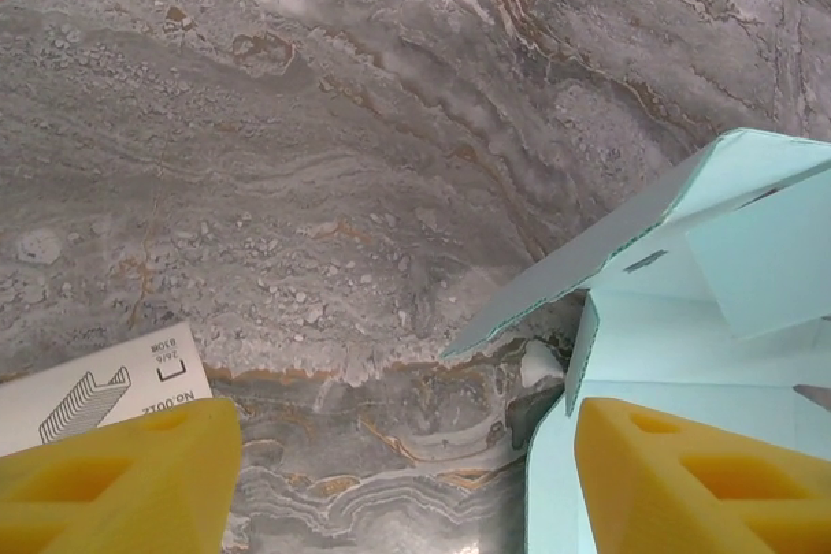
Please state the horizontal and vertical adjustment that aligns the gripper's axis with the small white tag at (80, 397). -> left: 8.3 centimeters, then down: 2.6 centimeters
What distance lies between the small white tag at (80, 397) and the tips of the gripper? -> ~9.4 centimeters
